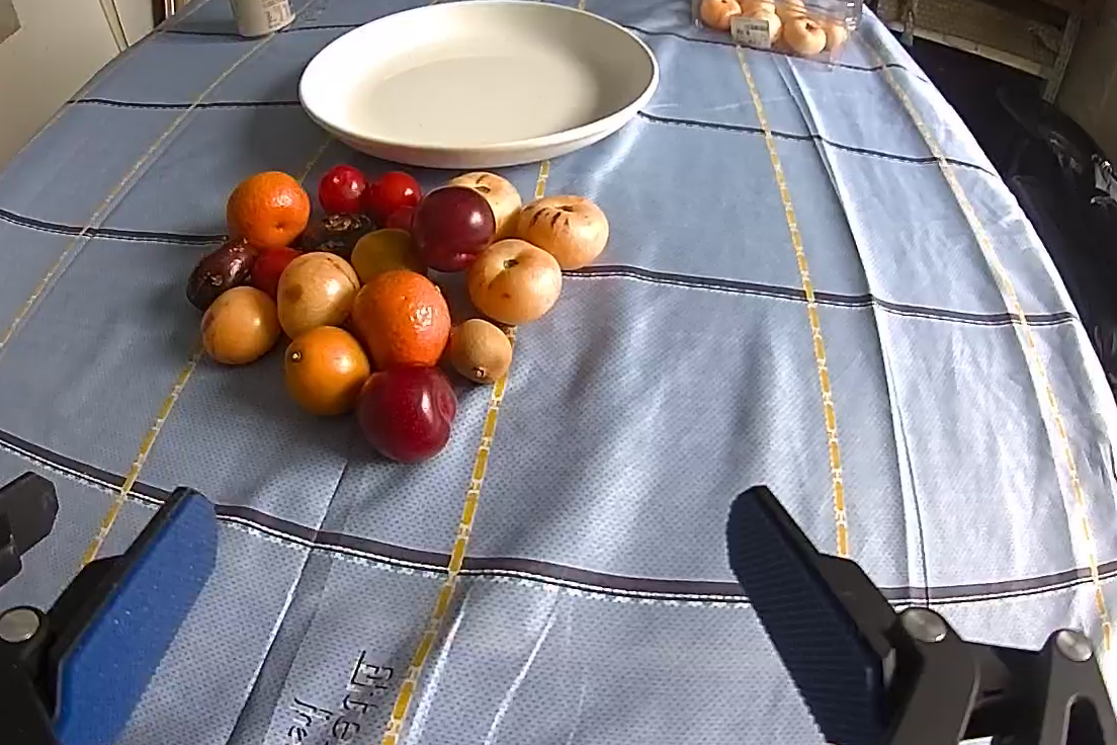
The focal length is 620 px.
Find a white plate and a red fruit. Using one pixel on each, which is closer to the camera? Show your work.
White plate: pixel (459, 85), depth ~ 45.6 cm
Red fruit: pixel (409, 405), depth ~ 23.9 cm
Comparison: 23.9 < 45.6
Closer to the camera: red fruit
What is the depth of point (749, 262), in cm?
32.3
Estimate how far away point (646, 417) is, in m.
0.262
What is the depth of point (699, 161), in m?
0.388
